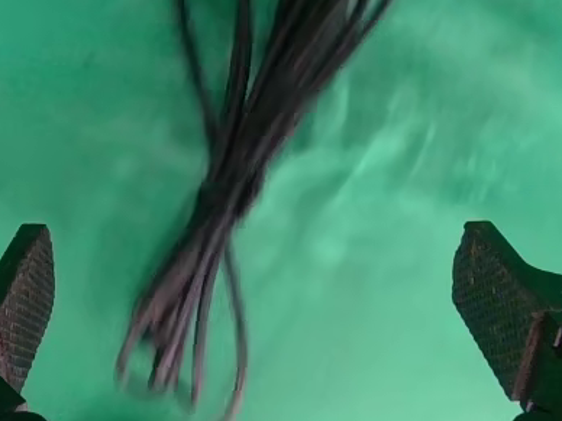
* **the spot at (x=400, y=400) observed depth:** 23.5 cm
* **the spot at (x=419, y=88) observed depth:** 18.3 cm
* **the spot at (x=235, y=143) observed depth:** 16.9 cm
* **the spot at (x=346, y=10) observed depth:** 16.6 cm
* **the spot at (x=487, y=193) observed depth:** 20.7 cm
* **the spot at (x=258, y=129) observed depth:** 16.9 cm
